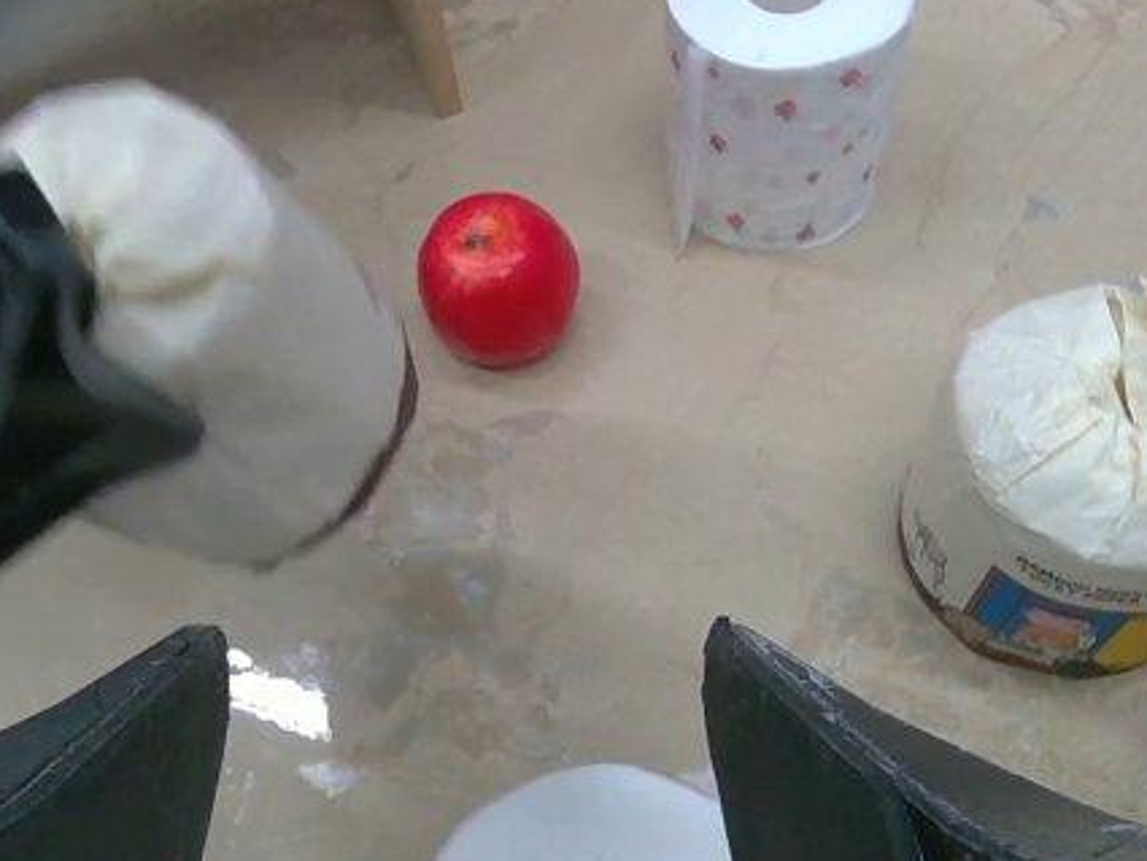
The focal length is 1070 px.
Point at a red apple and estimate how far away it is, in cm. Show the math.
Location: (500, 273)
Edges: (499, 192), (499, 368)
Apparent span = 368 − 192 = 176 px
Physical span ≈ 8.0 cm
Depth = focal length × physical span / apparent span = 1070 × 8.0 / 176 = 48.6 cm
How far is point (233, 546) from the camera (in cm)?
31.4
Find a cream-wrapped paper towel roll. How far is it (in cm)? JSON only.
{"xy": [1113, 476], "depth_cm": 32.7}
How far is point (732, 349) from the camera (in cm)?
51.5
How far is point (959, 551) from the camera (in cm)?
38.5
